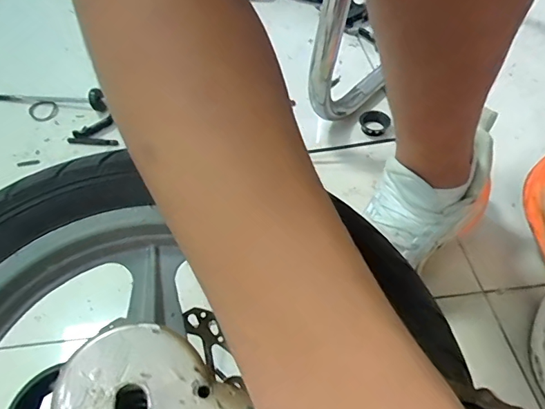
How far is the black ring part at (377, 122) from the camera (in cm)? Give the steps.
Edge pixels: (358, 121), (391, 121)
True size ~ 4.5 cm
Size in the image = 391 - 358 = 33 px
Focal length ~ 450 px
Depth = focal length * true size / size in the image = 450 * 4.5 / 33 = 61.4 cm
